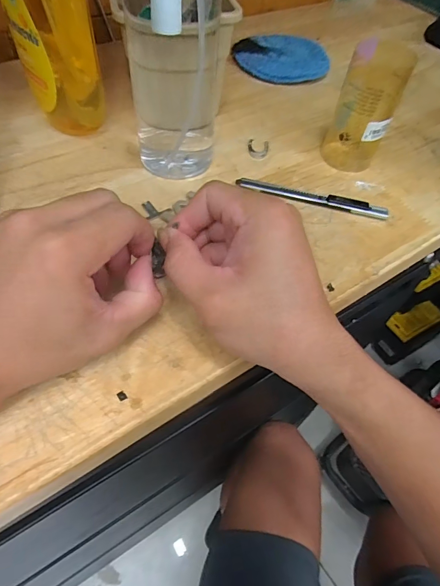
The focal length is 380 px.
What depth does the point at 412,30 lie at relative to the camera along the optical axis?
1.894 feet

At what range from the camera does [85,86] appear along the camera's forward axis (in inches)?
13.46

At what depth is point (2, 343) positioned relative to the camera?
0.568 feet

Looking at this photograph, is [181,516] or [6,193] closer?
[6,193]

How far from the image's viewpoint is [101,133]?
1.210 feet

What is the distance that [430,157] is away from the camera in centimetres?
39.1

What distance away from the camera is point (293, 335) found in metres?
0.199

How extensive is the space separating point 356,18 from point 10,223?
2.244ft

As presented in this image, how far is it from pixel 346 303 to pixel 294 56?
35.3 centimetres

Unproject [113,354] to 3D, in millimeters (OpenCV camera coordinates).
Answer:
(-68, 40, 239)

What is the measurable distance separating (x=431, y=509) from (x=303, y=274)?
0.151 meters

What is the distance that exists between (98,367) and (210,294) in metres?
0.091

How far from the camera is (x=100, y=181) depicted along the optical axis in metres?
0.334

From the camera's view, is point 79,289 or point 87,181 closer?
point 79,289

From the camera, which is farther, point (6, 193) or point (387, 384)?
point (6, 193)

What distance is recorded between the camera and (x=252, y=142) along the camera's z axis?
1.247 ft

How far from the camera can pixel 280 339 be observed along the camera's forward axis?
0.200 m

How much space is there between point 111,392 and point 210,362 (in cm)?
6.2

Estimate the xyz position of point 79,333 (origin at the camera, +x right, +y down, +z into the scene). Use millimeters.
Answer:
(-70, 20, 187)

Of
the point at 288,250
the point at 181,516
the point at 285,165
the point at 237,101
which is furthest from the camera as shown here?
the point at 181,516

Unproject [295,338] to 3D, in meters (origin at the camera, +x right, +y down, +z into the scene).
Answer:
(0.040, 0.024, 0.199)

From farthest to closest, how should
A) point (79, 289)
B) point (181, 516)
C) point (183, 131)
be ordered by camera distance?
point (181, 516) > point (183, 131) > point (79, 289)

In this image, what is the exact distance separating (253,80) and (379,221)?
0.254 m
